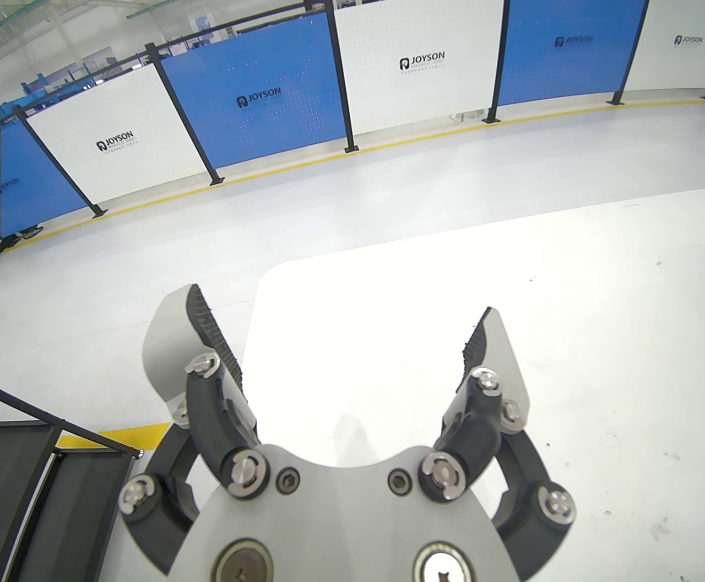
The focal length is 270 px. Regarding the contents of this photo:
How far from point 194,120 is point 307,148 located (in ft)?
3.465

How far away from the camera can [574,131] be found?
219.6 cm

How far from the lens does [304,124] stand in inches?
98.15

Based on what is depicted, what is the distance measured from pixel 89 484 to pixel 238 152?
2726mm

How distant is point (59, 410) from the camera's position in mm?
1206

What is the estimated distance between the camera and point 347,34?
2.046 metres

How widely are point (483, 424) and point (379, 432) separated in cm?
20.0

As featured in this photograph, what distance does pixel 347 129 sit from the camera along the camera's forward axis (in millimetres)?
2563

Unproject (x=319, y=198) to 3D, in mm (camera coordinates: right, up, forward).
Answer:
(-185, 788, 2097)

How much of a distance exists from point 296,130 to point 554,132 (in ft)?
7.804

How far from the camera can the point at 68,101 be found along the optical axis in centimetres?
197.6

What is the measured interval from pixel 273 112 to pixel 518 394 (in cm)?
297.4

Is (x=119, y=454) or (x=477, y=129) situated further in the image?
(x=477, y=129)

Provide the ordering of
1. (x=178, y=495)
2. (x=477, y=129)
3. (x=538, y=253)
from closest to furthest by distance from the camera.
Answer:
(x=178, y=495) < (x=538, y=253) < (x=477, y=129)

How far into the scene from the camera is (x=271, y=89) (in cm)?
225.2

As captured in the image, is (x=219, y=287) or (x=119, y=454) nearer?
(x=119, y=454)

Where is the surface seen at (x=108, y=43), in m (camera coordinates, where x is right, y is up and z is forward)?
(-2.179, 2.357, 2.134)

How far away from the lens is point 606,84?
232.9cm

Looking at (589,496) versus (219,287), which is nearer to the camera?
(589,496)

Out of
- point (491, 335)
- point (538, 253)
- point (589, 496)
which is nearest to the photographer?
point (491, 335)

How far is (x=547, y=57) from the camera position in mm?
2170

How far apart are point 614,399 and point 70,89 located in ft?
12.032

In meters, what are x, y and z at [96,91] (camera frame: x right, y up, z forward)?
(-2.070, 1.732, 1.991)
